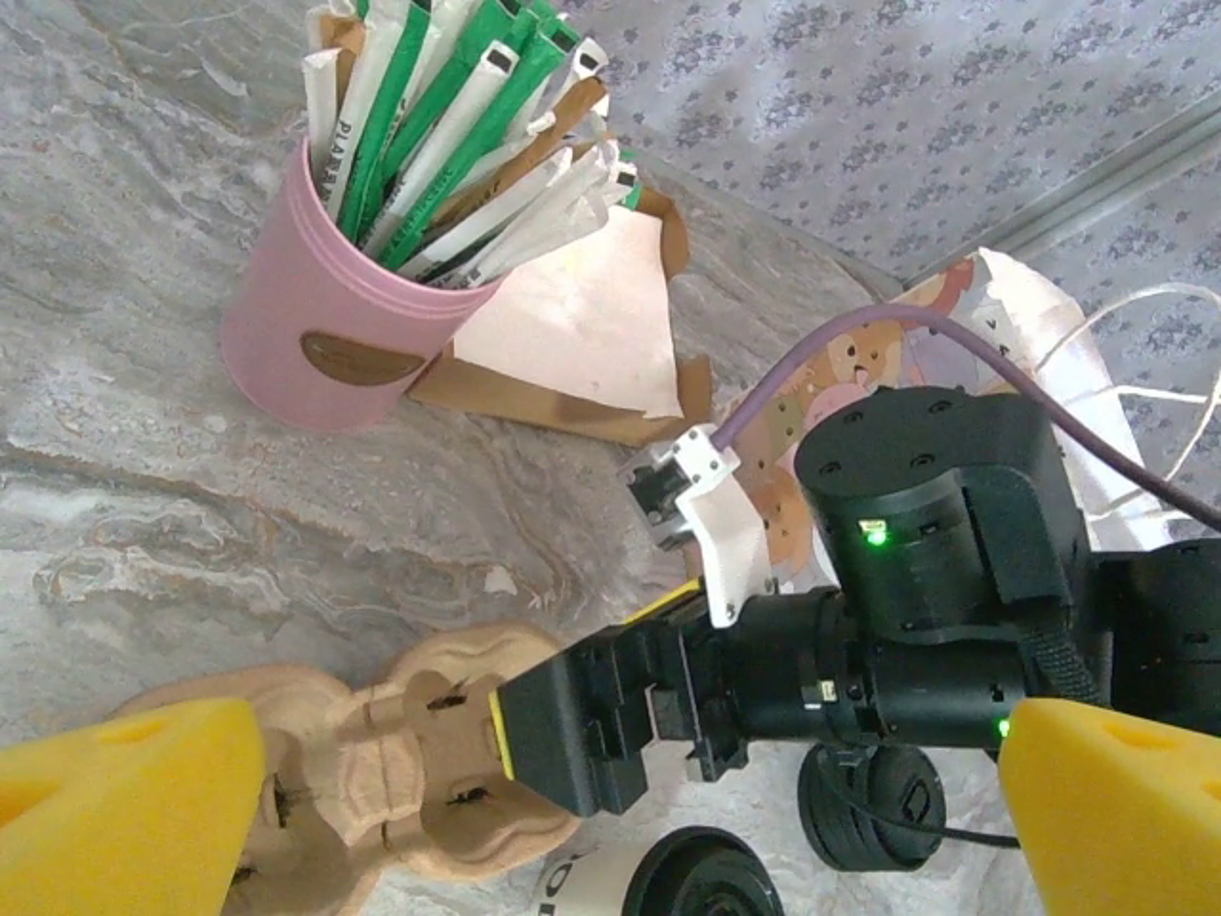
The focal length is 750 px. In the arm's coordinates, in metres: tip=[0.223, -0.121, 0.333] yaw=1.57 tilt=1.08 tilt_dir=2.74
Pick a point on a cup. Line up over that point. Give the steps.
Cup: at (329, 334)
Spot straight below the gripper: (194, 825)
Offset right in the image ≈ -0.008 m (measured in the arm's xy plane; from this camera angle, the point appears right of the landing spot)
Offset up in the image ≈ 0.198 m
Image right, in the arm's axes = (cos(yaw), sin(yaw)) = (cos(1.57), sin(1.57)) = (0.001, 1.000)
Image up, in the arm's axes = (-sin(yaw), cos(yaw)) = (-1.000, 0.001)
Move = offset right · image right + offset up · image up = -0.008 · (0.001, 1.000) + 0.198 · (-1.000, 0.001) = (-0.198, -0.008) m
Target = tip + move = (0.223, -0.121) + (-0.198, -0.008) = (0.025, -0.129) m
Length of the move = √((-0.198)² + (-0.008)²) = 0.198 m
Lined up already (within 0.02 m)? 0.198 ≥ 0.02, so no
